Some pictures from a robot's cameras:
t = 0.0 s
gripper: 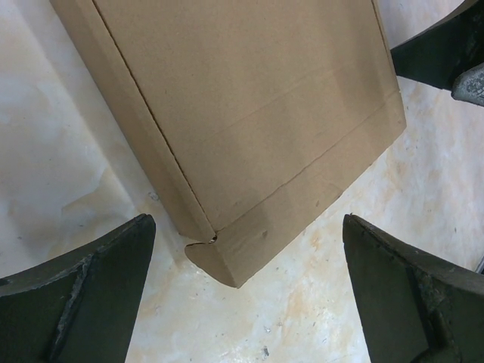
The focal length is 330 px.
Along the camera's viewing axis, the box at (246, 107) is 16.3 centimeters out.
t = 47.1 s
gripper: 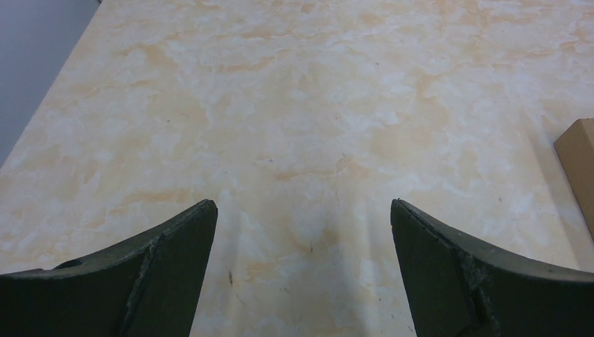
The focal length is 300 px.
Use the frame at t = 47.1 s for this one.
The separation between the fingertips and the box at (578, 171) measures 20.1 centimeters.
